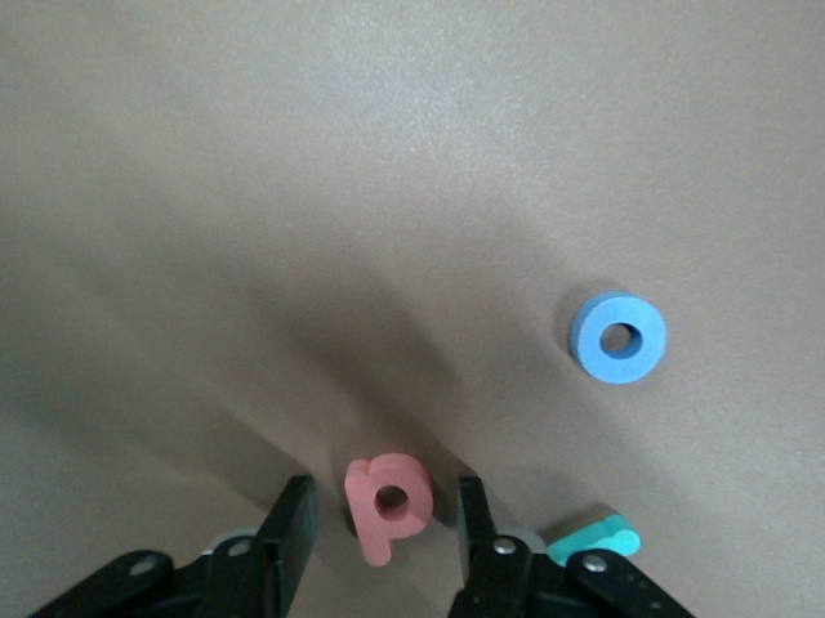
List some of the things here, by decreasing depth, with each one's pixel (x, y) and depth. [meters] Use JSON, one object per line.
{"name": "pink letter p", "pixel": [377, 523], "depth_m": 0.151}
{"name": "blue ring", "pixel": [647, 344], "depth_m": 0.139}

